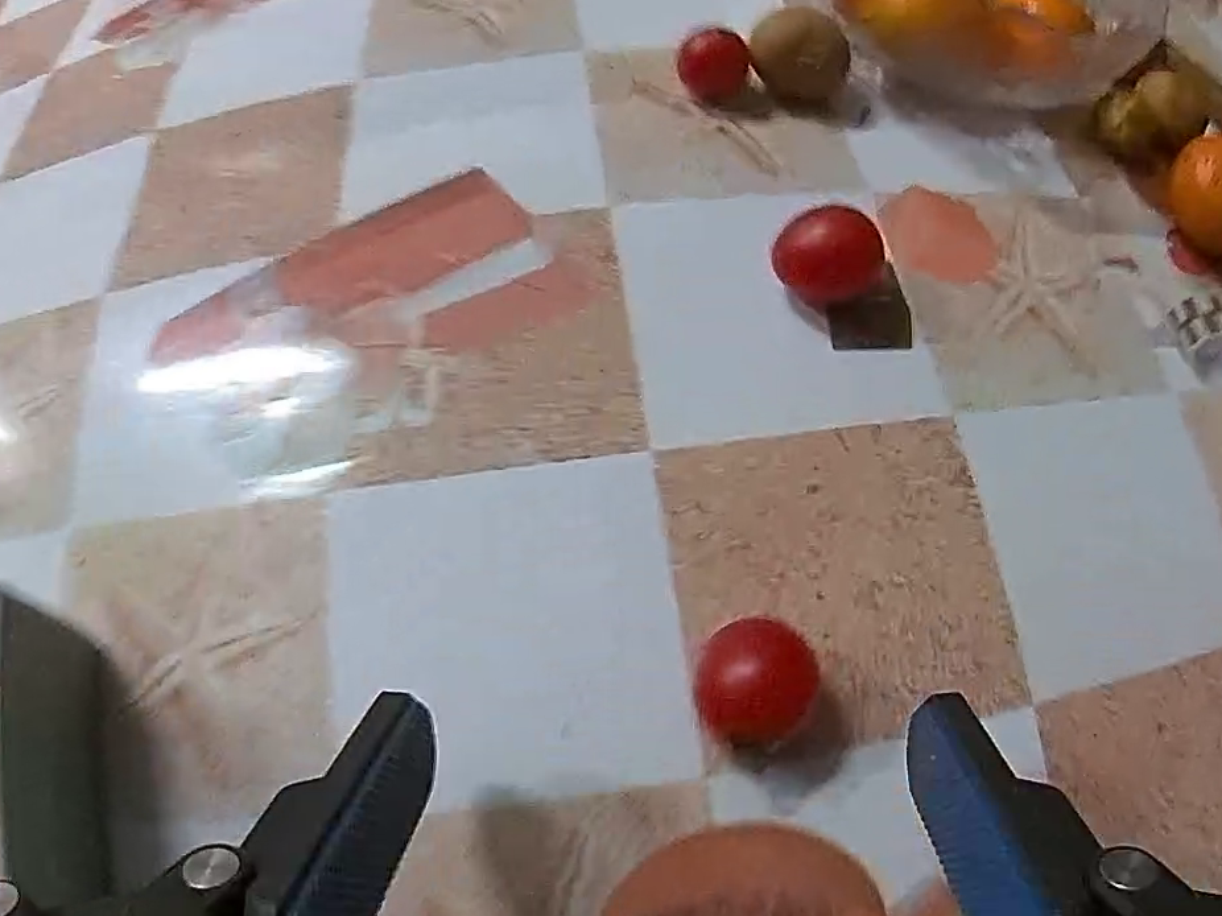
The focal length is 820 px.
Rebuilding this photo as paper cutout layers, should the kiwi at <800, 54> be placed in front of the red cherry tomato at <758, 680>?
=> no
Would the red cherry tomato at <758, 680> need a longer hook than the kiwi at <800, 54> to pull it in to the camera?
=> no
